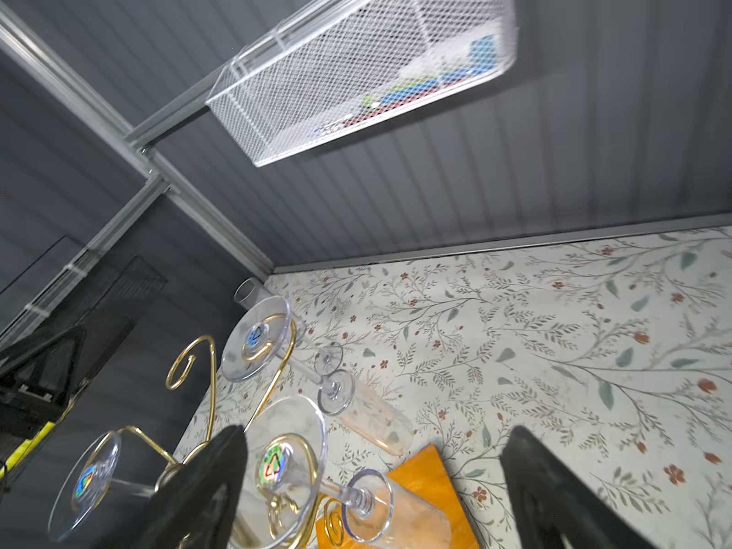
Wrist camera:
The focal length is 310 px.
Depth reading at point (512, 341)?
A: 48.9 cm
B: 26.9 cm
A
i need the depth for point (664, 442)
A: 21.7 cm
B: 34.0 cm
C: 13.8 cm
B
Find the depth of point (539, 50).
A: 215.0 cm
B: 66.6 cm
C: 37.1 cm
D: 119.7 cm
C
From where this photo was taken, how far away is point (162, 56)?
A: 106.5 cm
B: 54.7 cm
B
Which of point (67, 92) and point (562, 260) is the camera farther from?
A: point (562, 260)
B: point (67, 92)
B
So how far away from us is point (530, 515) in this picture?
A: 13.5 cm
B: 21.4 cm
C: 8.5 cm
C
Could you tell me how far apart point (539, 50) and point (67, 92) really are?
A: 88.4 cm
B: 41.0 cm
A
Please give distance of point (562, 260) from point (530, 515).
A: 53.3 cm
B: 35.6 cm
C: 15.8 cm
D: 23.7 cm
A
